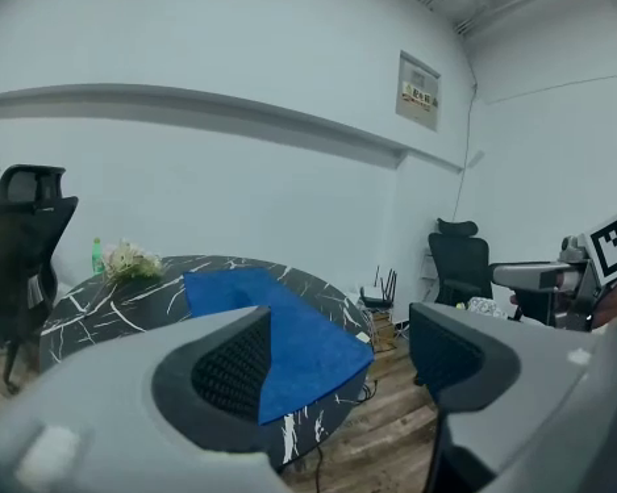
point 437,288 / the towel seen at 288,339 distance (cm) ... 154.0
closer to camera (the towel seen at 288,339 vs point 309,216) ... towel seen at 288,339
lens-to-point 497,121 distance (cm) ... 99.9
